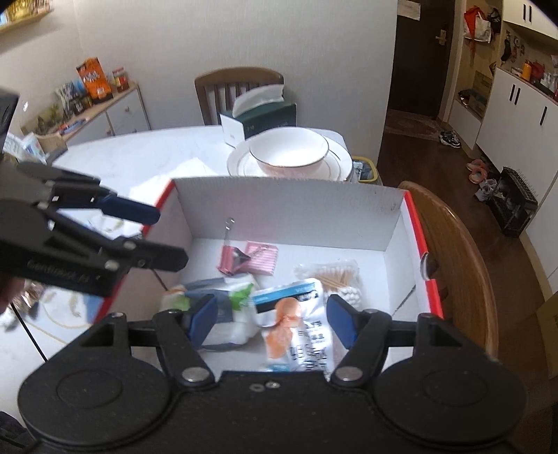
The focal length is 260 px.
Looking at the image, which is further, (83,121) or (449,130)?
(449,130)

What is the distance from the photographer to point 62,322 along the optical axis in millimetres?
279

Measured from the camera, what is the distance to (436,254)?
0.36 m

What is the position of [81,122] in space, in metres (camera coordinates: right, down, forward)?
(-0.844, -0.510, 0.816)

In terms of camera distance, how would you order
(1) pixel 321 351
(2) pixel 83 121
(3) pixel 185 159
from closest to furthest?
(1) pixel 321 351, (3) pixel 185 159, (2) pixel 83 121

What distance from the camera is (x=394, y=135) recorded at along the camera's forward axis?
6.920ft

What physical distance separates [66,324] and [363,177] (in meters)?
1.34

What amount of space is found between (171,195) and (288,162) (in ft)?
0.63

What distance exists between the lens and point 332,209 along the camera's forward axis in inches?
11.71

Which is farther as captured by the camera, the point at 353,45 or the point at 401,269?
the point at 353,45

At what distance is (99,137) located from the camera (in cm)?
91.0

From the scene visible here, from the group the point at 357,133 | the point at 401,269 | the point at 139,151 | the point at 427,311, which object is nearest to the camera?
the point at 427,311

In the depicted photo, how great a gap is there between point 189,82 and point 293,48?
21.45 inches

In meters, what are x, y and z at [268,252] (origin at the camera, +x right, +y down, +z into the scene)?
(-0.008, 0.018, 0.347)

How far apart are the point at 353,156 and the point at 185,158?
42.09 inches

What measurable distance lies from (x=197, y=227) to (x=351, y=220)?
20.6 cm

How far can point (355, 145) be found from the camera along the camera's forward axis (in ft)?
4.21

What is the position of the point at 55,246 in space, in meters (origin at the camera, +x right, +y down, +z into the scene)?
(-0.109, 0.004, 0.095)

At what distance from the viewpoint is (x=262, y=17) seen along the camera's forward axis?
2.714 feet

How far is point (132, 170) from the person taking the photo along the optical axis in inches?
20.53

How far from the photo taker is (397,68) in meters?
2.04

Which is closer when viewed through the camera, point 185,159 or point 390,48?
point 185,159

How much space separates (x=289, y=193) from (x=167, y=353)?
0.25m
